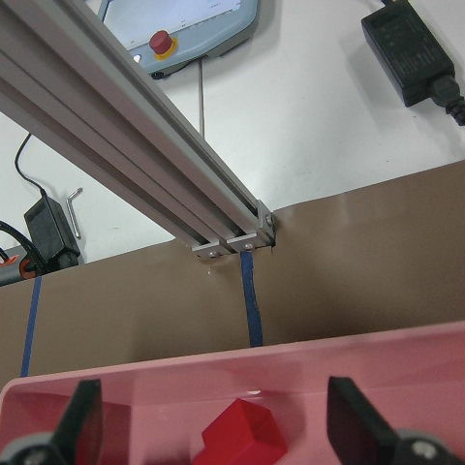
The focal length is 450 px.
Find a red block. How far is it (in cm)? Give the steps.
Pixel: (240, 437)
Edge pixels: (202, 432), (282, 432)
Size in pixels = 282 - 202 = 80 px
Real size: about 5.2 cm
Depth = focal length * real size / size in pixels = 450 * 5.2 / 80 = 29.2 cm
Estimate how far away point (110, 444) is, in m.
0.362
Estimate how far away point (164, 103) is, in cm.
24.4
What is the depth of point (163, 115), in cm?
24.9
